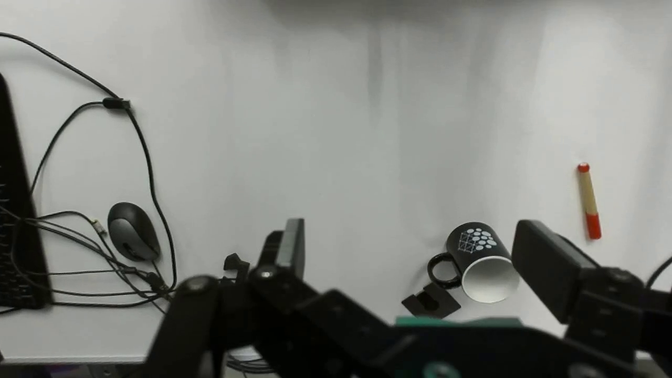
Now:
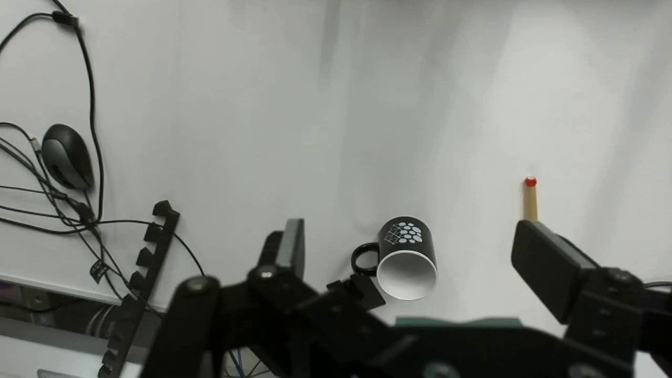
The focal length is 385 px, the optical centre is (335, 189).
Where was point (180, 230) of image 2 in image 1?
hidden
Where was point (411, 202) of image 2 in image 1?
[472, 207]
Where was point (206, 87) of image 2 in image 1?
[261, 141]
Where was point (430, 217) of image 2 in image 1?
[492, 217]
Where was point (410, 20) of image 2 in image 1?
[449, 43]
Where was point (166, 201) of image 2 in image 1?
[234, 254]
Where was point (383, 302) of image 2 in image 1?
[458, 307]
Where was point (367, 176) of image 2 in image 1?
[428, 192]
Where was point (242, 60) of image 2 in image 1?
[294, 109]
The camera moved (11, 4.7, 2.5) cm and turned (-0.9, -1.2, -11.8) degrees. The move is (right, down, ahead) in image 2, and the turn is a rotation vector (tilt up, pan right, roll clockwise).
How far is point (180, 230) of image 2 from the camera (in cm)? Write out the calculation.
Match in image 1: hidden, so can't triangulate
Depth by eye: about 69.4 cm
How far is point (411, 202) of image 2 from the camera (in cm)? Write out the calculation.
Match in image 1: (472, 207)
Lens distortion: small
Corrected for the turn = (472, 207) rotated by (0.9, 1.2, 11.8) degrees = (475, 230)
Disparity in x = 475 - 411 = 64 px
Pixels from centre = 475 - 335 = 140 px
Depth = (focal length * move right - pixels from centre * move ahead) / disparity = (385 * 11 - 140 * 2.5) / 64 = (4235 - 350) / 64 = 3885 / 64 = 60.7 cm
